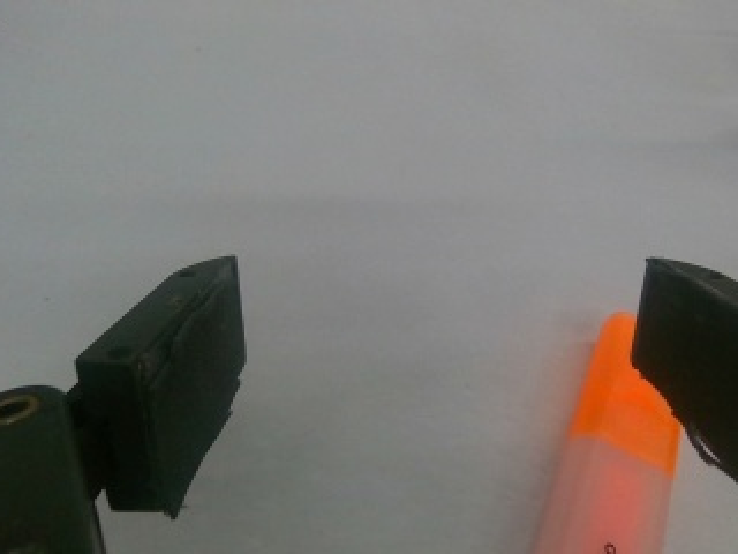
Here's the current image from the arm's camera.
**Question:** When you look at this photo, can you tell me which of the two, point (x=404, y=211) or the highlighter at (x=614, y=451), is positioned farther away from the camera that took it?
**Answer:** Point (x=404, y=211).

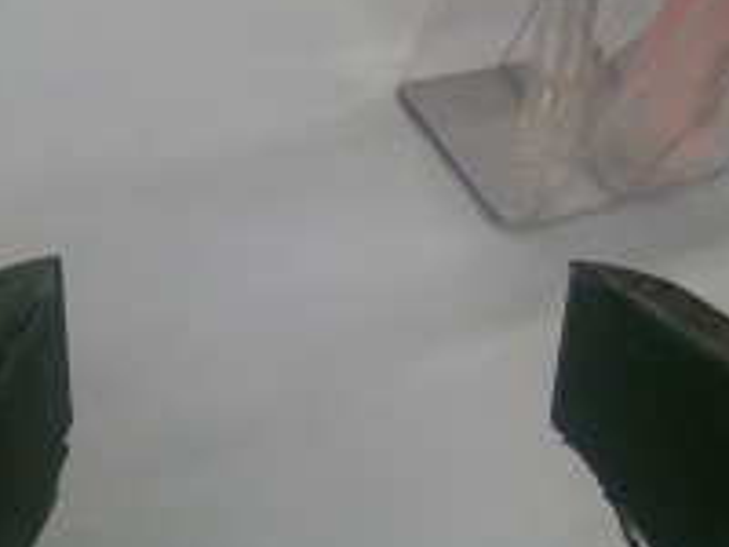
**Question:** When you look at this photo, can you tell me which of the two, the holder at (x=698, y=45) or point (x=340, y=530), is positioned farther away from the camera that took it?
**Answer:** The holder at (x=698, y=45).

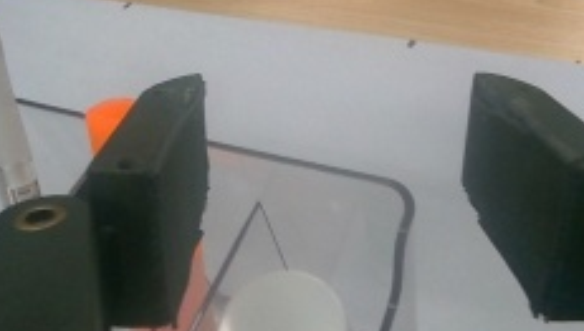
**Question:** When you look at this photo, can you tell me which of the two, point (x=256, y=49) or point (x=284, y=299), is positioned farther away from the camera that took it?
**Answer:** Point (x=256, y=49).

